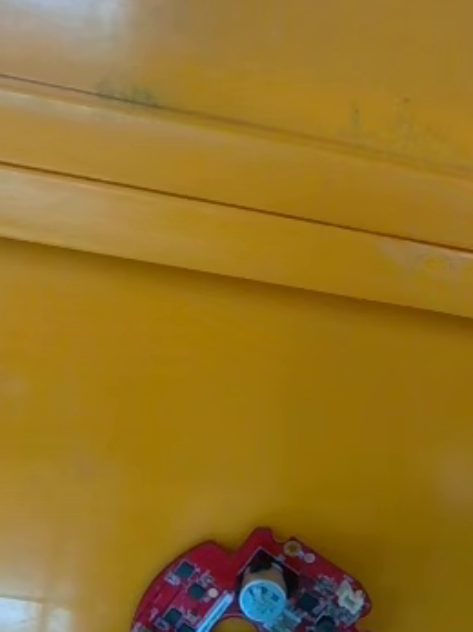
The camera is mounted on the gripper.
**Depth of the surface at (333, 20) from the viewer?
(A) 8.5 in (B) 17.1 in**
(A) 8.5 in

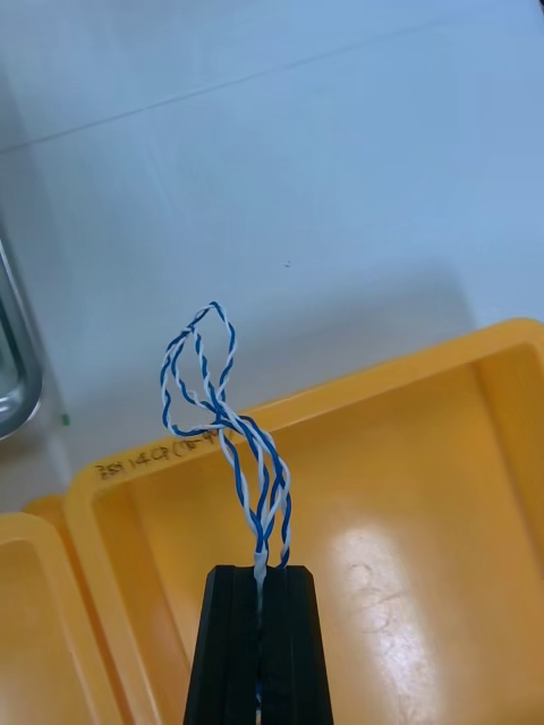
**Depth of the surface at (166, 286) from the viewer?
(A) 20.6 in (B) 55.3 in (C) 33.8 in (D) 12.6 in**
(D) 12.6 in

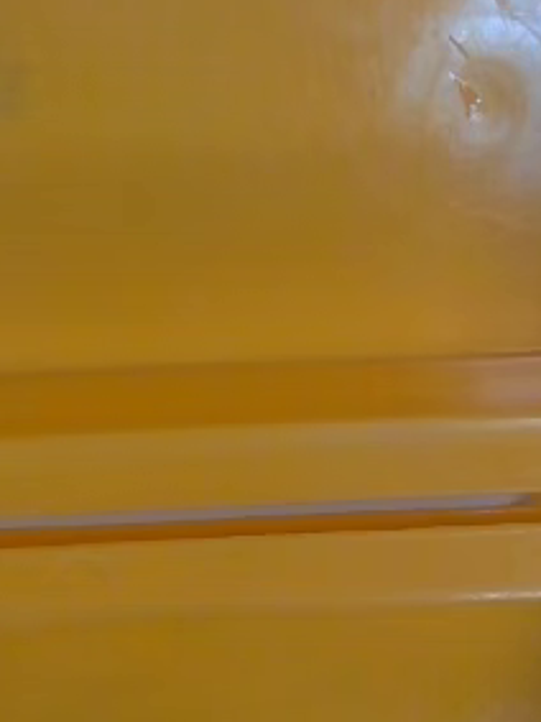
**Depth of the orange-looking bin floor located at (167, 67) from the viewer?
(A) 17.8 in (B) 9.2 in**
(B) 9.2 in

